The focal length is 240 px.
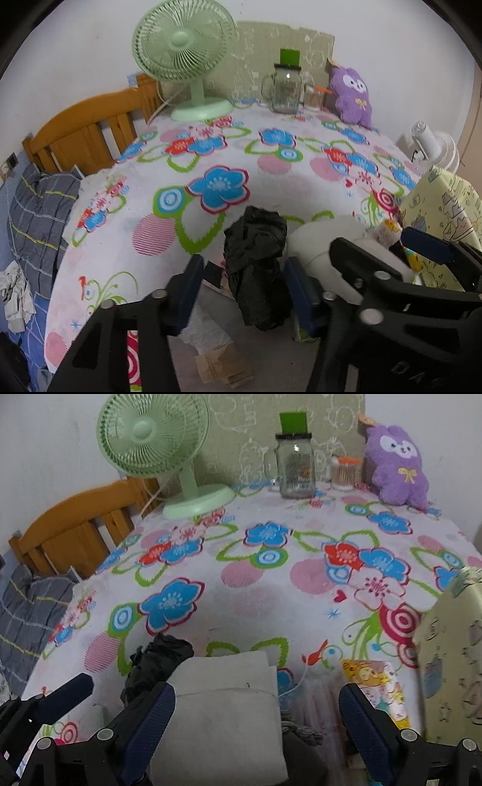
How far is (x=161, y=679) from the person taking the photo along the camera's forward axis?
0.15 meters

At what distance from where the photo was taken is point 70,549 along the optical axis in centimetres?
77.2

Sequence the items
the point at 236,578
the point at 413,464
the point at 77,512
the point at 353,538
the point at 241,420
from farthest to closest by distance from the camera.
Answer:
the point at 77,512
the point at 241,420
the point at 413,464
the point at 353,538
the point at 236,578

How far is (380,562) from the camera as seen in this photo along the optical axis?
0.27 metres

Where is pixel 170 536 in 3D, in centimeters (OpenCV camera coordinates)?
(-13.2, -10.2, 42.4)

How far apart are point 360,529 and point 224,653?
0.28 m

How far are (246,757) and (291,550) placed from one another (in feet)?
0.88

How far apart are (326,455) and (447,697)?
1.893 feet

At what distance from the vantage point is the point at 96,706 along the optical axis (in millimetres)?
166

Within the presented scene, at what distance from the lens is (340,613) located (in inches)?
8.59

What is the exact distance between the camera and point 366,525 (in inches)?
13.49

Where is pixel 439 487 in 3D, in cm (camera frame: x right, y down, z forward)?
(54.0, -31.5, 44.5)

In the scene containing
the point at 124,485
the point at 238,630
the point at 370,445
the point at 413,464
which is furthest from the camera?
the point at 124,485

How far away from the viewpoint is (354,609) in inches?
8.62

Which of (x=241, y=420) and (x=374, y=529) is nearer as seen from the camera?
(x=374, y=529)

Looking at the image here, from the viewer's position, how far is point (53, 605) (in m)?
0.67

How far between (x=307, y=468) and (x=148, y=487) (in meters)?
0.42

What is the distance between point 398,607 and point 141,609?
299mm

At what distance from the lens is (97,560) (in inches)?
31.41

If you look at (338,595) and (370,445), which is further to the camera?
(370,445)

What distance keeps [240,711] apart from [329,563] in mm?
225

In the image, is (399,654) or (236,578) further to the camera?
(236,578)

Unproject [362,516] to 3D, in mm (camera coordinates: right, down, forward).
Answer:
(209, -136, 366)
